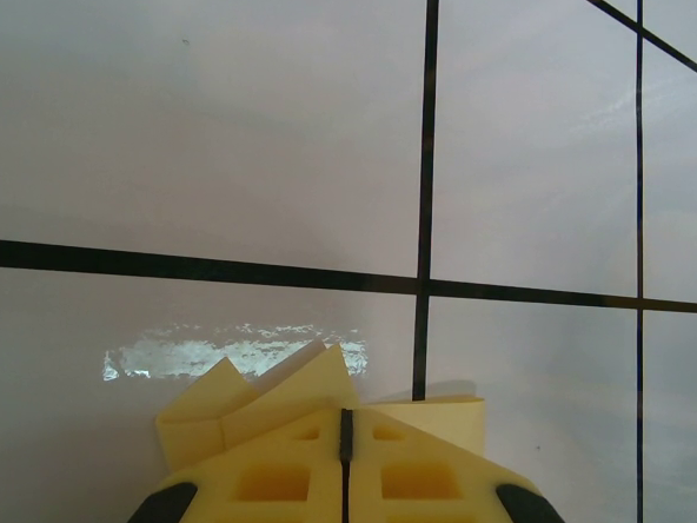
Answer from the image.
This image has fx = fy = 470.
Q: how far the spot at pixel [376, 202] from the spot at pixel [338, 87]
Give it in centimeters. Number only.
A: 2.6
Q: how far the spot at pixel [337, 73] from the spot at pixel [581, 325]
Give it in centimeters. Number only.
A: 10.5
Q: how far the spot at pixel [269, 191] from the spot at pixel [672, 316]
Give it in centimeters. Number only.
A: 16.5
Q: Let me know the depth of the spot at pixel [672, 316]. Give it in centimeters. Number only.
A: 17.5
Q: Along the viewing direction, how far away is the spot at pixel [382, 342]? Give it in centimeters. Number only.
A: 10.4
Q: I'm trying to figure out if the spot at pixel [581, 325] or the spot at pixel [269, 191] is closer to the camera. Which?
A: spot at pixel [269, 191]
Q: Looking at this photo, what's the depth of the spot at pixel [338, 87]? Give it in centimeters. Number only.
A: 10.0
